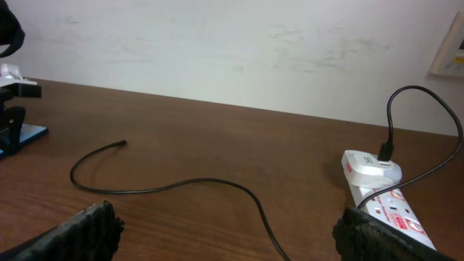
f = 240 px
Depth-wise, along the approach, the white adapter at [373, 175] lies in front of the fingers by 0.20 m.
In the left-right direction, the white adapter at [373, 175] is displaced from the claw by 0.20 m to the right.
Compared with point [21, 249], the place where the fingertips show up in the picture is higher.
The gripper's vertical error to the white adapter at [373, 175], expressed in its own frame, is 0.12 m down.
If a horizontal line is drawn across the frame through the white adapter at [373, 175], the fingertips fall below it.
